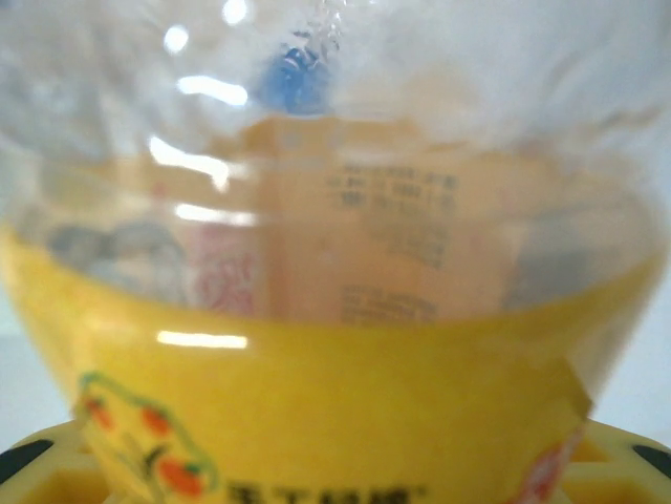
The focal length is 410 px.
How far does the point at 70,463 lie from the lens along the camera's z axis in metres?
0.059

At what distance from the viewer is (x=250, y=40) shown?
0.861 ft

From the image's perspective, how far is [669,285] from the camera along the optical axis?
0.841ft

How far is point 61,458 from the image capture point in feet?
0.193

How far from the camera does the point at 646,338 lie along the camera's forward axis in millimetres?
253

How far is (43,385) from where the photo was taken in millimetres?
431

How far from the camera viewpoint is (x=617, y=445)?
0.063 metres

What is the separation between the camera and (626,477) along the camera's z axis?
0.184 ft

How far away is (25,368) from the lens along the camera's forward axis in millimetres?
447
